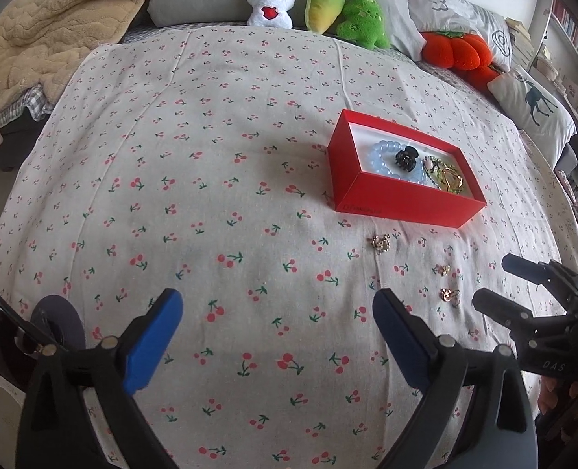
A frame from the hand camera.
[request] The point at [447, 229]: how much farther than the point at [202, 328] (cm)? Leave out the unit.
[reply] 9.1
